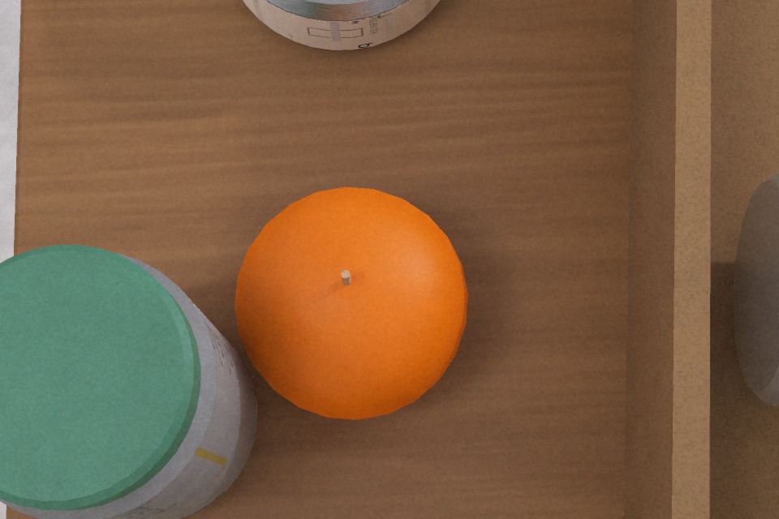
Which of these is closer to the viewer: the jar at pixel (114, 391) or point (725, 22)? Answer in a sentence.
I'd say the jar at pixel (114, 391).
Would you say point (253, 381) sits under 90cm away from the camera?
yes
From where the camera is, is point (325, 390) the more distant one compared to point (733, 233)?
no
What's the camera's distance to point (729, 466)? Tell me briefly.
Roughly 41cm from the viewpoint.
